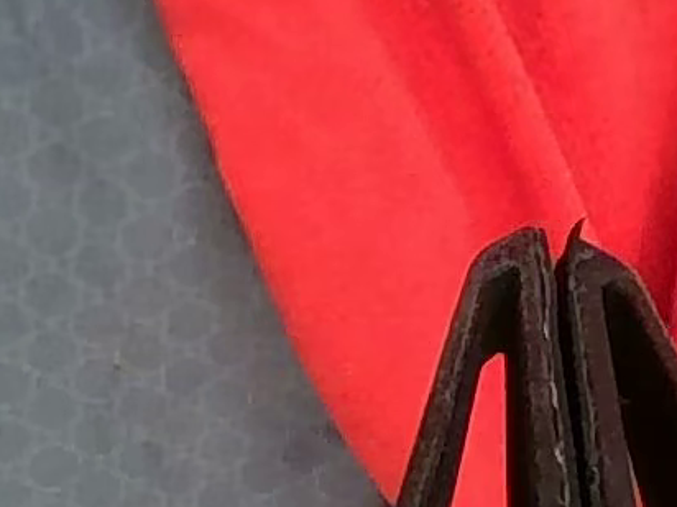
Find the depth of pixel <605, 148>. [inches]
Roughly 6.9 in.

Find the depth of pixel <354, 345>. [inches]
Roughly 6.7 in.

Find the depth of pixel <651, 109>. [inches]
Roughly 6.9 in.

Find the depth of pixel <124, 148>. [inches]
Roughly 6.4 in.

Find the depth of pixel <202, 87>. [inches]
Roughly 6.3 in.

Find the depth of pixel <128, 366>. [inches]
Roughly 6.7 in.

